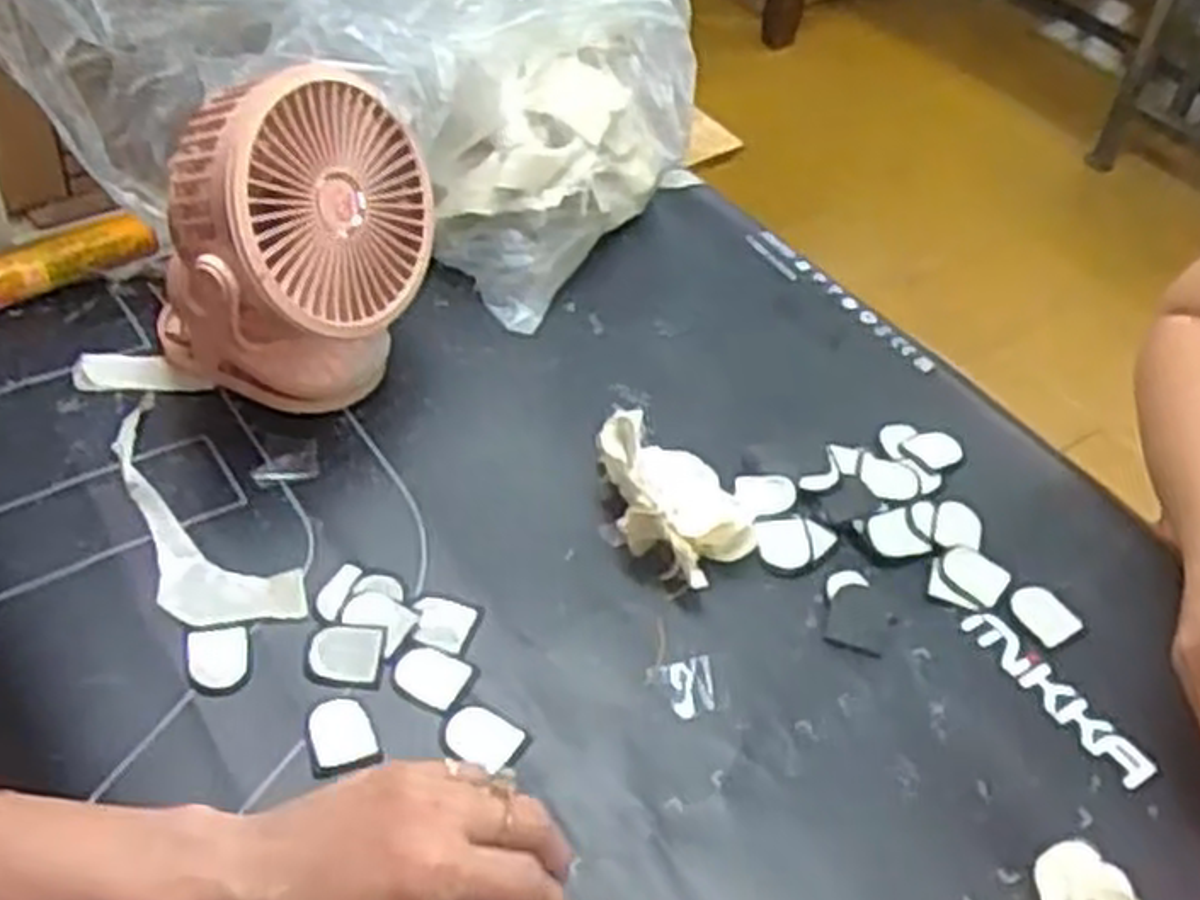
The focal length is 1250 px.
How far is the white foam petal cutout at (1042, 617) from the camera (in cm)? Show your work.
Opposite edges: (1017, 589), (1070, 640)
Physical size ≈ 3.5 cm
Size in pixels = √((1070 − 1017)² + (640 − 589)²) = 74 px
Distance = focal length × physical size / size in pixels = 1250 × 3.5 / 74 = 59.1 cm
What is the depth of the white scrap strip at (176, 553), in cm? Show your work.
Opposite edges: (121, 421), (300, 620)
Physical size ≈ 12.7 cm
Size in pixels = √((300 − 121)² + (620 − 421)²) = 268 px
Distance = focal length × physical size / size in pixels = 1250 × 12.7 / 268 = 59.2 cm
